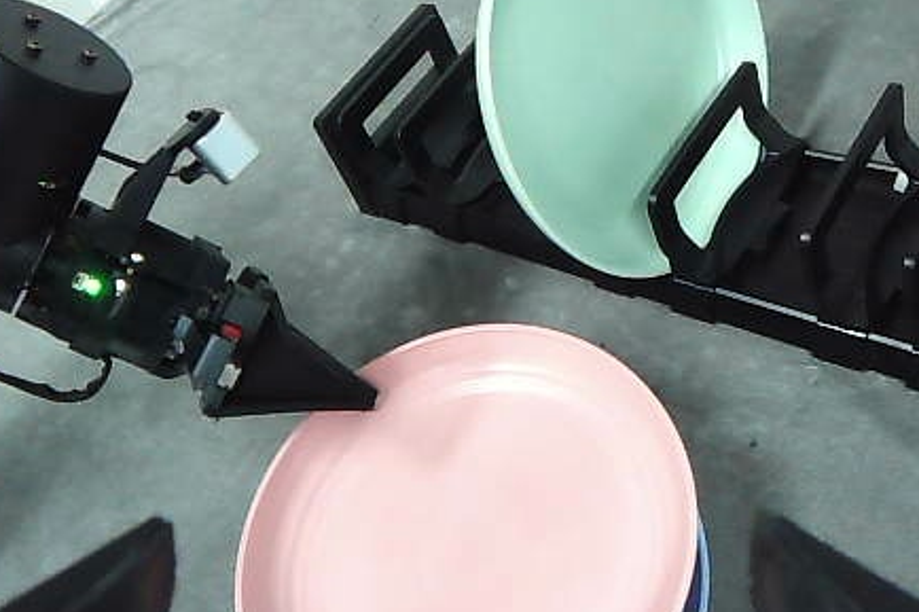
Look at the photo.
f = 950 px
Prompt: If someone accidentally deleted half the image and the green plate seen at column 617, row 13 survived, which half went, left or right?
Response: left

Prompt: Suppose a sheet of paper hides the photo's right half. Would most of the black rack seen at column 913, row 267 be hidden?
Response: yes

